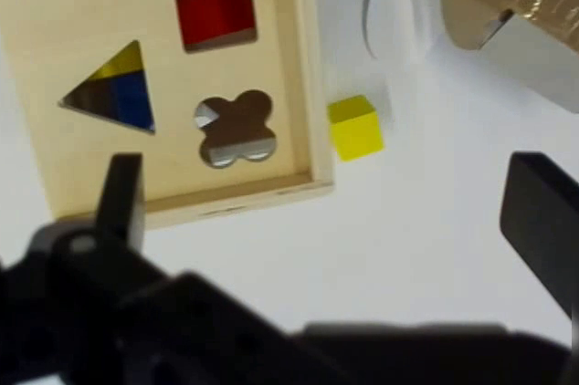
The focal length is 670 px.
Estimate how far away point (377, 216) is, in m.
0.519
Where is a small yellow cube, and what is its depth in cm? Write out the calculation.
Position in the image: (355, 130)
Edge pixels: (345, 100), (362, 156)
Apparent size = √((362 − 345)² + (156 − 100)²) = 59 px
Physical size ≈ 4.1 cm
Distance = focal length × physical size ÷ apparent size = 670 × 4.1 ÷ 59 = 46.6 cm
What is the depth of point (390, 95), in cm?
47.9
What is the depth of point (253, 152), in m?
0.349
